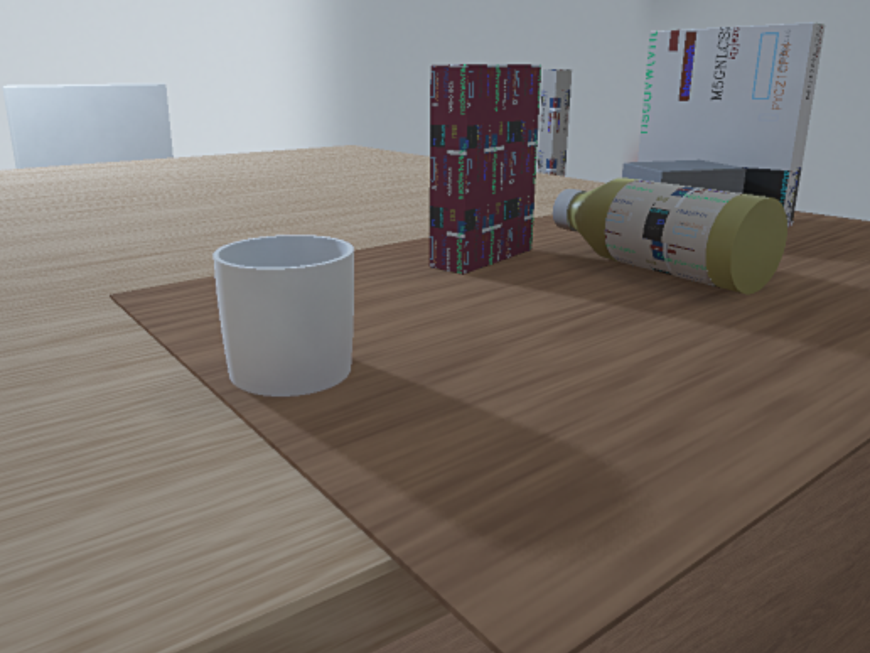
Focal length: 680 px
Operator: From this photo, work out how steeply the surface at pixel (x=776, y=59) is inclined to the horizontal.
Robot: 90 degrees.
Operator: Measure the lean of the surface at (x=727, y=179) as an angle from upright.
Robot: 0 degrees.
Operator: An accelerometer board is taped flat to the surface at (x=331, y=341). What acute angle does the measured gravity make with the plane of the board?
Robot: 3 degrees.
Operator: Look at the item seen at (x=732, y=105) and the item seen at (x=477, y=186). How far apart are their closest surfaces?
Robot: 18.2 cm.
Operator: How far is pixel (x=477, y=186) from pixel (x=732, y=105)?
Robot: 26.4 cm.
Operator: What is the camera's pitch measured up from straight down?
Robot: 70 degrees.
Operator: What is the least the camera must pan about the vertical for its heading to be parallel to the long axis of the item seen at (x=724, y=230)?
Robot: 37 degrees.
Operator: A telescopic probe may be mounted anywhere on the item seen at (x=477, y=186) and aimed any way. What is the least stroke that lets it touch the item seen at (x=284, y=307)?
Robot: 14.3 cm.
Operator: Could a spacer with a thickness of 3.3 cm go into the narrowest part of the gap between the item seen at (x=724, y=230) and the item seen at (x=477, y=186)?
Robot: No.
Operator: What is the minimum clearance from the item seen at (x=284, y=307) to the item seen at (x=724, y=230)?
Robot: 21.2 cm.
